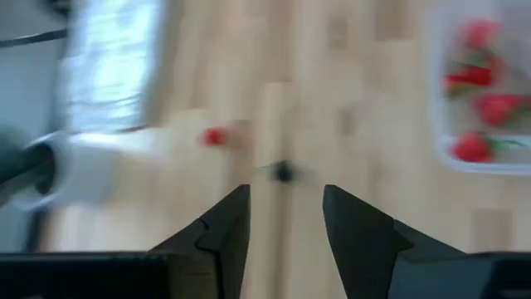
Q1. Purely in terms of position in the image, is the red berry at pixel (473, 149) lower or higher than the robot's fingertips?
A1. higher

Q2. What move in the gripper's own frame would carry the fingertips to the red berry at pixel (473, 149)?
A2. 17.9cm right; 2.6cm down; 13.6cm forward

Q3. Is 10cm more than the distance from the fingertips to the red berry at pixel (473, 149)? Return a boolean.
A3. false

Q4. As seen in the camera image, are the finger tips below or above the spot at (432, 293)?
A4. above

